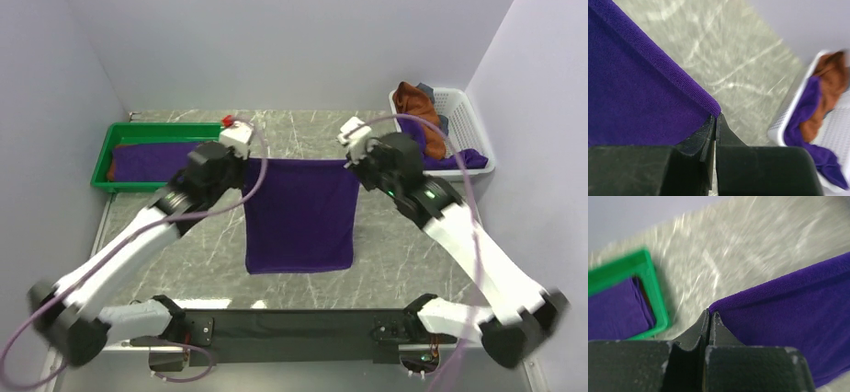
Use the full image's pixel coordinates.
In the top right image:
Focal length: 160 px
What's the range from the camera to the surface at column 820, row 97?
The surface at column 820, row 97 sits about 0.453 metres away.
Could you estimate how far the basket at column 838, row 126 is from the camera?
About 0.550 metres from the camera.
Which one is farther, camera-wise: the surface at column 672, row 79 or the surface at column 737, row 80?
The surface at column 737, row 80 is further.
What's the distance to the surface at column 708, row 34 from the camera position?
Its depth is about 0.477 metres.
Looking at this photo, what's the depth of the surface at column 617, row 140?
Estimated at 0.170 metres.
